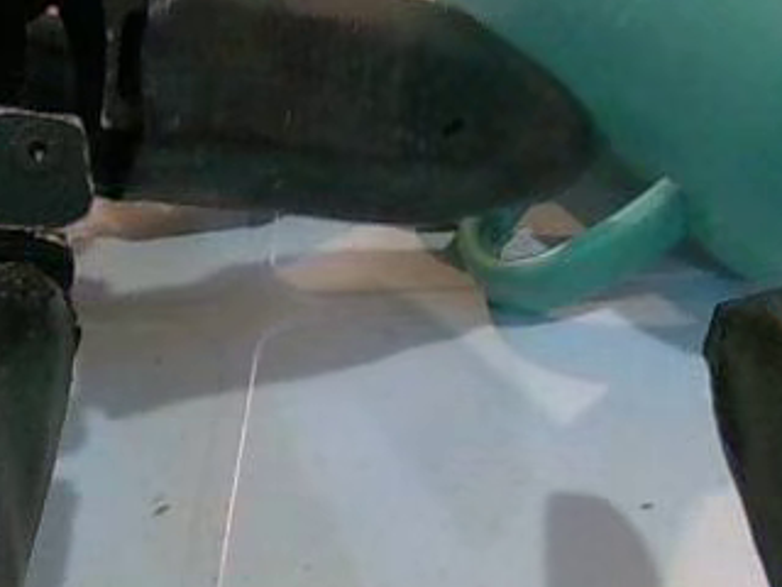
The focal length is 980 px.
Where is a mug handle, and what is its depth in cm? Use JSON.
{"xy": [599, 258], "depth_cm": 15.3}
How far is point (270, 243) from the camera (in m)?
0.177
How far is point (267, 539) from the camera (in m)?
0.135
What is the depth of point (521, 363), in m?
0.157
